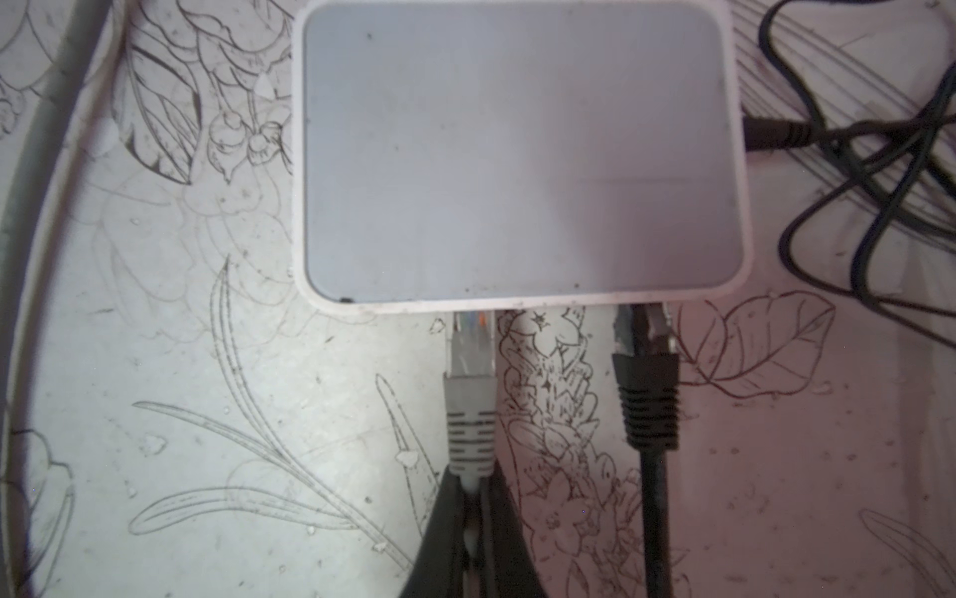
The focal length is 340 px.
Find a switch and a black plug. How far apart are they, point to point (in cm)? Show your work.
Switch: at (517, 155), depth ≈ 8.2 cm
Black plug: at (646, 363), depth ≈ 8.2 cm
Gap in the image plane ≈ 5.7 cm
Depth gap = 8.2 − 8.2 = 0.0 cm
Total distance = √(gap in the image plane² + depth gap²) = √(5.7² + 0.0²) = 5.7 cm
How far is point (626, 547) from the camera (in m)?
0.10
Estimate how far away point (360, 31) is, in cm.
8.2
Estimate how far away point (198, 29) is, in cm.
10.3
